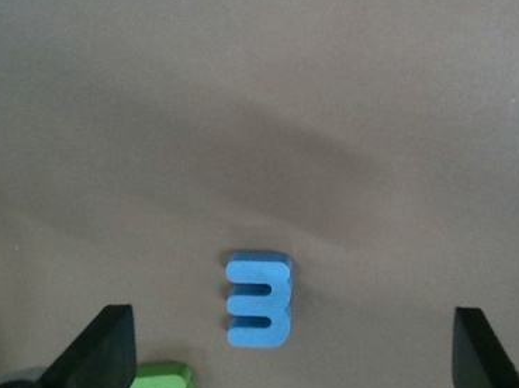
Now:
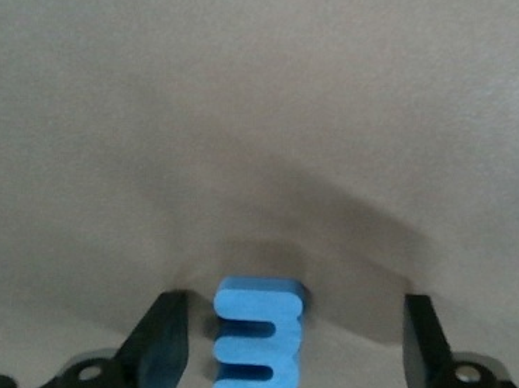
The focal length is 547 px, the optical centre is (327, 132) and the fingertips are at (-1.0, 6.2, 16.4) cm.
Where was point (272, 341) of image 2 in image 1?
[269, 299]
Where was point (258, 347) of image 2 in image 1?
[259, 303]
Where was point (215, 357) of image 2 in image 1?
[228, 311]
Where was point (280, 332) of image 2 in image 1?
[275, 291]
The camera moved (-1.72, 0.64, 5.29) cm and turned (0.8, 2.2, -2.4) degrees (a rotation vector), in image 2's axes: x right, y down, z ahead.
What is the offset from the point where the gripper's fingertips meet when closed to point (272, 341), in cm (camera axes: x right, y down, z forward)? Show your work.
Same point in image 1: (269, 299)
Lens distortion: small
Corrected for the turn = (269, 299) rotated by (-0.8, -2.2, 2.4) degrees = (240, 305)
Parallax in y = 305 - 341 = -36 px
Pixels from centre = 305 - 132 = 173 px
Depth = (focal length × move down - pixels from centre × move ahead) / parallax = (547 × 0.64 - 173 × 5.29) / (-36) = (350.08 - 915.17) / (-36) = -565.09 / (-36) = 15.7 cm
Right of the camera = (x - centre x) × depth / focal length = (272 - 327) × 15.7 / 547 = -1.6 cm
Down from the camera = (y - centre y) × depth / focal length = (341 - 132) × 15.7 / 547 = 6.0 cm
Offset = (right, down, depth) - fingertips = (-1.6, 6.0, 15.7) - (-1.0, 6.2, 16.4) = (-0.6, -0.2, -0.7) cm
Between the fingers? yes
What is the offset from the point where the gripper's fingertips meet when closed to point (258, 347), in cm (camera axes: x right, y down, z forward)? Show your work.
Same point in image 1: (259, 303)
Lens distortion: small
Corrected for the turn = (259, 303) rotated by (-0.8, -2.2, 2.4) degrees = (230, 309)
Parallax in y = 309 - 347 = -38 px
Pixels from centre = 309 - 132 = 177 px
Depth = (focal length × move down - pixels from centre × move ahead) / parallax = (547 × 0.64 - 177 × 5.29) / (-38) = (350.08 - 936.33) / (-38) = -586.25 / (-38) = 15.4 cm
Right of the camera = (x - centre x) × depth / focal length = (258 - 327) × 15.4 / 547 = -1.9 cm
Down from the camera = (y - centre y) × depth / focal length = (347 - 132) × 15.4 / 547 = 6.1 cm
Offset = (right, down, depth) - fingertips = (-1.9, 6.1, 15.4) - (-1.0, 6.2, 16.4) = (-0.9, -0.1, -1.0) cm
Between the fingers? yes
